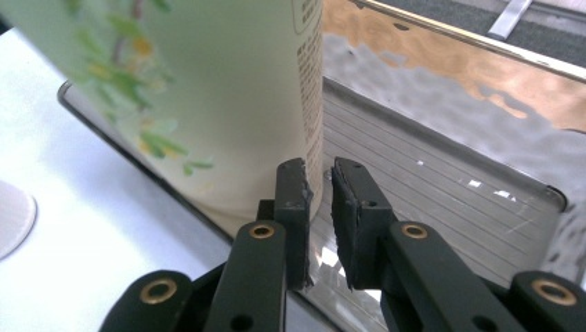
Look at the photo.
Question: From the camera, how far is pixel (35, 263), in centimetres?
Answer: 19.6

Question: From the camera, how far is pixel (53, 194), in centimetres?
Answer: 22.1

Question: From the camera, how far is pixel (151, 199), in centimetres?
Answer: 21.1

Question: From the camera, how far is pixel (539, 96), in centimetres?
Answer: 15.2

